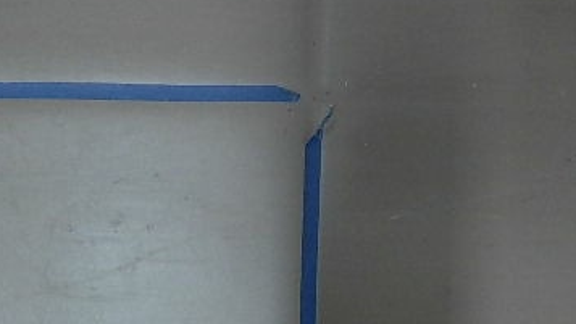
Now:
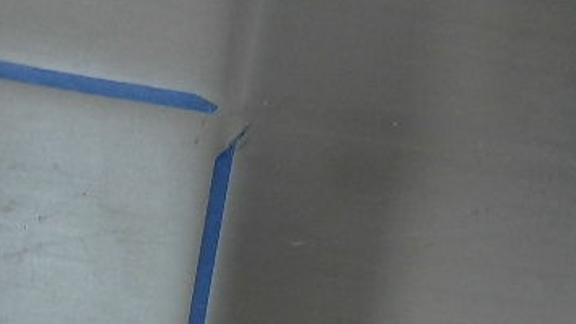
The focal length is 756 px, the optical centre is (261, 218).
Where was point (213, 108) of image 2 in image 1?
[297, 97]
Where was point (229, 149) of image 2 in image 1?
[318, 133]
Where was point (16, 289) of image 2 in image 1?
[134, 298]
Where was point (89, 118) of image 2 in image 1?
[182, 124]
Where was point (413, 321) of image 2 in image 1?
[522, 278]
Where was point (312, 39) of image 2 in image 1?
[382, 16]
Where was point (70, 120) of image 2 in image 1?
[164, 128]
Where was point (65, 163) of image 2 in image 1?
[165, 170]
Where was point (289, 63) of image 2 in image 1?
[363, 43]
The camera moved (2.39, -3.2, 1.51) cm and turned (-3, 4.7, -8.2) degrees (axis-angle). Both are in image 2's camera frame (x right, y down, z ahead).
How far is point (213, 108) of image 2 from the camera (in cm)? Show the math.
Match in image 1: (297, 97)
Lens distortion: small
With the camera's turn undone = (297, 97) rotated by (3, -4.7, 8.2) degrees = (255, 58)
Disparity in y = 58 - 108 = -50 px
Pixels from centre = 58 - 218 = -160 px
Depth = (focal length * move down - pixels from centre * move ahead) / disparity = (756 * (-3.2) - (-160) * 1.51) / (-50) = (-2419.2 - (-241.6)) / (-50) = -2177.6 / (-50) = 43.6 cm
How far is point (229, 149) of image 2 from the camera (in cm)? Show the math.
Match in image 1: (318, 133)
Lens distortion: small
With the camera's turn undone = (318, 133) rotated by (3, -4.7, 8.2) degrees = (271, 98)
Disparity in y = 98 - 149 = -51 px
Pixels from centre = 98 - 218 = -120 px
Depth = (focal length * move down - pixels from centre * move ahead) / disparity = (756 * (-3.2) - (-120) * 1.51) / (-51) = (-2419.2 - (-181.2)) / (-51) = -2238 / (-51) = 43.9 cm
